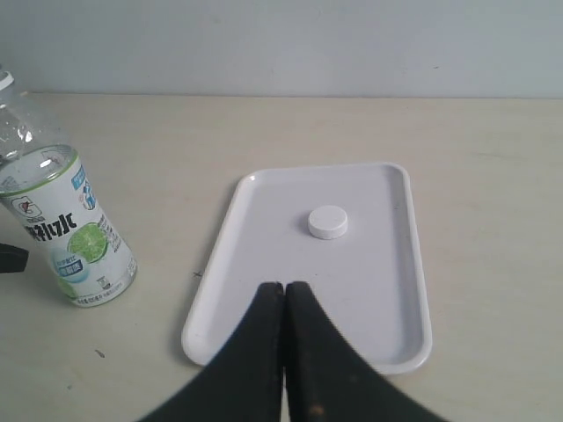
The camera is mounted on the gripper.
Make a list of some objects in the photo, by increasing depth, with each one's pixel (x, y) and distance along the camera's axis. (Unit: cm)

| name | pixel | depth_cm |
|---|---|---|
| clear plastic bottle | [44, 183] | 32.2 |
| white plastic tray | [369, 281] | 38.3 |
| white round cap | [325, 222] | 43.3 |

